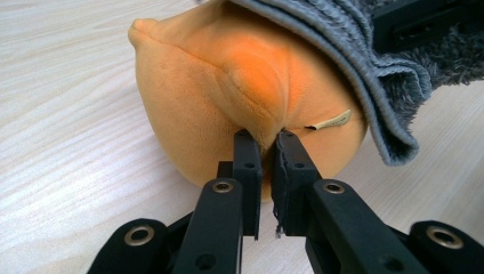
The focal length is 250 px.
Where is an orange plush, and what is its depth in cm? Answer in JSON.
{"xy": [232, 75], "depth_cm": 8.9}
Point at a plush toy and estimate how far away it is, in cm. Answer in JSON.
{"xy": [267, 65], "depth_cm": 10.8}
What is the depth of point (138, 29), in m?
0.111
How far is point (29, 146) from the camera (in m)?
0.170
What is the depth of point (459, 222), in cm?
19.9
